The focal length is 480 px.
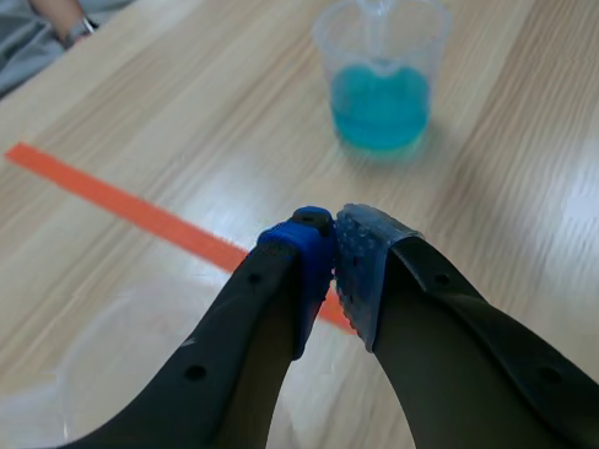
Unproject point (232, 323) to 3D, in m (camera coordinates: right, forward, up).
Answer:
(-0.010, 0.073, -0.015)

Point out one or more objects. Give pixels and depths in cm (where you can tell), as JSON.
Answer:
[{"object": "cup", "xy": [120, 362], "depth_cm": 28.9}, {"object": "beaker", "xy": [381, 88]}]

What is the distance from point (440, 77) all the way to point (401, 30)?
7.6cm

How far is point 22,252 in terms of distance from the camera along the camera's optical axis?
34.0cm

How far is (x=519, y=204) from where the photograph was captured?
0.34 metres

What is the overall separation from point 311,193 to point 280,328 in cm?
27.0

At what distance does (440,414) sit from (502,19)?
48.4 cm

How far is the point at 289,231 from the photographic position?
0.10 m

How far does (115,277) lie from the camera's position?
0.32m

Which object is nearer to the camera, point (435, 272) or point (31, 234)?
point (435, 272)

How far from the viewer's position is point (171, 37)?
48.4 centimetres

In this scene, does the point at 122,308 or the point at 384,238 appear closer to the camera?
the point at 384,238

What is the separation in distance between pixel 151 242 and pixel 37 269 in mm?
80

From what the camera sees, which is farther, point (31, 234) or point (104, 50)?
point (104, 50)

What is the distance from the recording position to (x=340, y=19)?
35.3 cm

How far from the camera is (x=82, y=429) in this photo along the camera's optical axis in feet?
0.88

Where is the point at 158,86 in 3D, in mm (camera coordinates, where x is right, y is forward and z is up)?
(-130, 439, 128)

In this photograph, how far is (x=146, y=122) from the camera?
1.352ft
